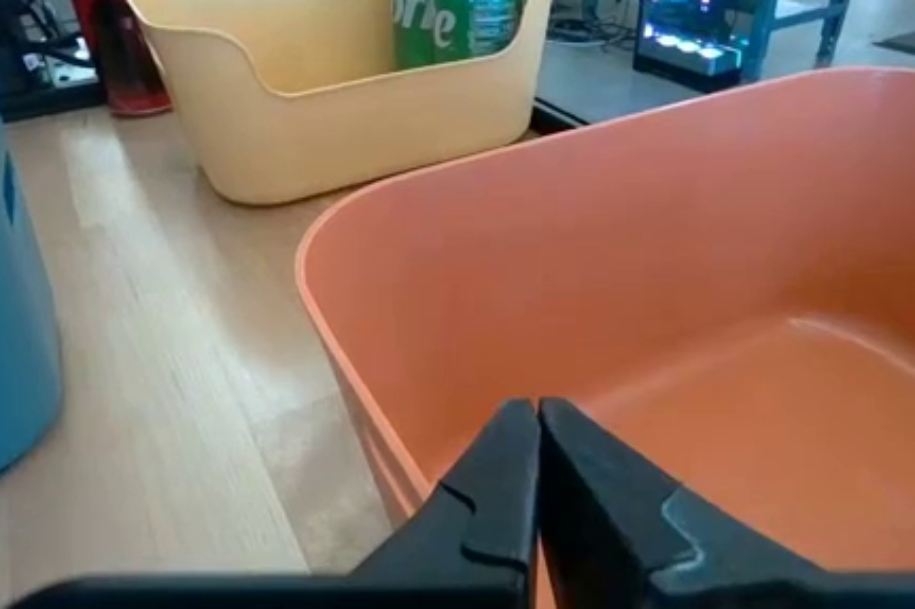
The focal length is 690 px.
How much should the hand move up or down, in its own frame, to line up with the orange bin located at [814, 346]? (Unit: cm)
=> down by 6.8
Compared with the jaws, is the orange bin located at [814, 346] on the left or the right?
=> right
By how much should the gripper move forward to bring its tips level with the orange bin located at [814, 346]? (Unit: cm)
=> 20.1
